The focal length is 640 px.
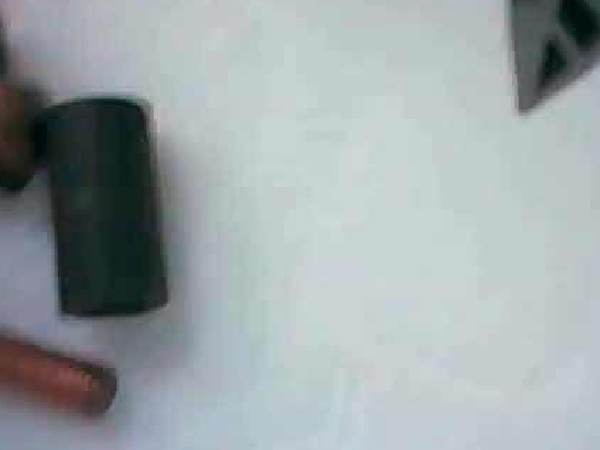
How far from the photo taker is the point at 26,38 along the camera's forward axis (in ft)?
0.707

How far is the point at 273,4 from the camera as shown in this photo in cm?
21.9

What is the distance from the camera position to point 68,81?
22.0 cm

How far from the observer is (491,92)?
0.762ft

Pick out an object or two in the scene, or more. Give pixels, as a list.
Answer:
- sleeve [105, 205]

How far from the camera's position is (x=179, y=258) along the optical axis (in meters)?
0.241

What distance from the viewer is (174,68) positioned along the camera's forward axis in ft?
0.728

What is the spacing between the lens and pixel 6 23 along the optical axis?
214mm
